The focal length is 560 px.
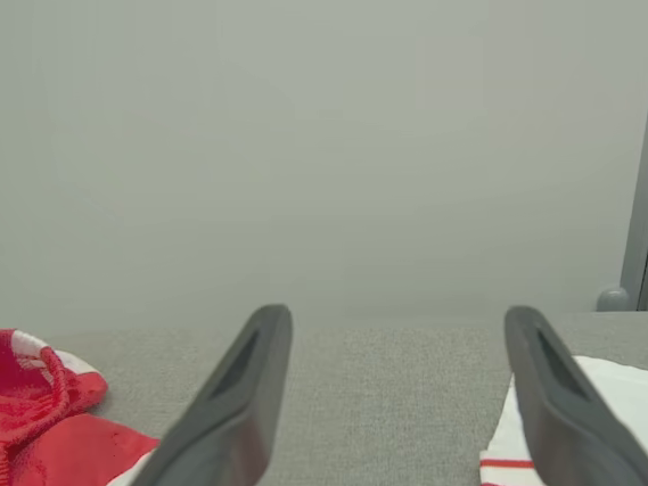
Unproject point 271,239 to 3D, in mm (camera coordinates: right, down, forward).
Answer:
(-63, -3, 723)

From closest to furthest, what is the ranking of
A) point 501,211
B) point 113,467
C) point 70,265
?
point 113,467
point 501,211
point 70,265

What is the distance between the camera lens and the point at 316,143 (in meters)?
0.666

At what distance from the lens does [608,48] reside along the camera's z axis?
569mm

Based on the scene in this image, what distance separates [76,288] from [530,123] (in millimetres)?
621

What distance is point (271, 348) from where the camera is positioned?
94 mm

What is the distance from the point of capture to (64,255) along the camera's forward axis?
0.780m

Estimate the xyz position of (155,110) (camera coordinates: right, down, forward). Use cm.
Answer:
(-18.7, -14.8, 68.3)

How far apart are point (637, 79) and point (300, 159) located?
1.275 ft

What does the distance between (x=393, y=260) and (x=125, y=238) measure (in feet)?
1.116

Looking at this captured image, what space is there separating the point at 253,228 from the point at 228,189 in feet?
0.182

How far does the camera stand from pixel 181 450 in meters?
0.076

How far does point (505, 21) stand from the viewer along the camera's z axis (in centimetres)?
57.9

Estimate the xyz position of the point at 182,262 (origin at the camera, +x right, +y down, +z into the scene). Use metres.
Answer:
(-0.178, 0.027, 0.758)

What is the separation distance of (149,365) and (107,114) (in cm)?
38.9

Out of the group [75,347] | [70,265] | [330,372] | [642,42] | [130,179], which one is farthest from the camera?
[70,265]

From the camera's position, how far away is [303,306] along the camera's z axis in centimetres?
75.0

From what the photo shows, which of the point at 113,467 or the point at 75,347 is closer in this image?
the point at 113,467

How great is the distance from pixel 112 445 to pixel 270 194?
1.454ft

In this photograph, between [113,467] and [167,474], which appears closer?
[167,474]

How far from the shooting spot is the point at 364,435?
0.294 m

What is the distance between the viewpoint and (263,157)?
682mm

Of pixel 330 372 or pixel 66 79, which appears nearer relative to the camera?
pixel 330 372
